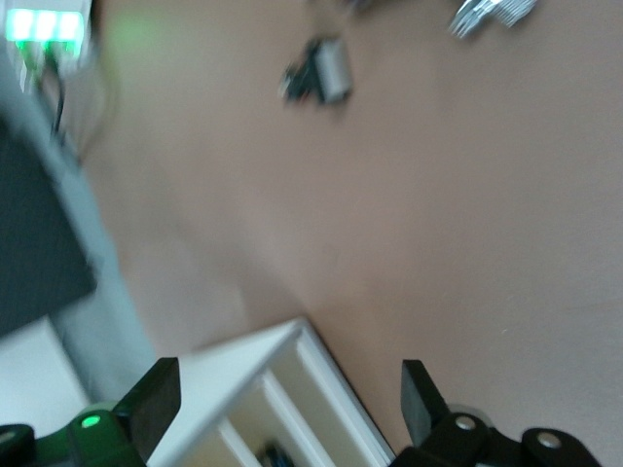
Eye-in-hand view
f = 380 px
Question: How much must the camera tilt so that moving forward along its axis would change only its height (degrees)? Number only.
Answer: 42

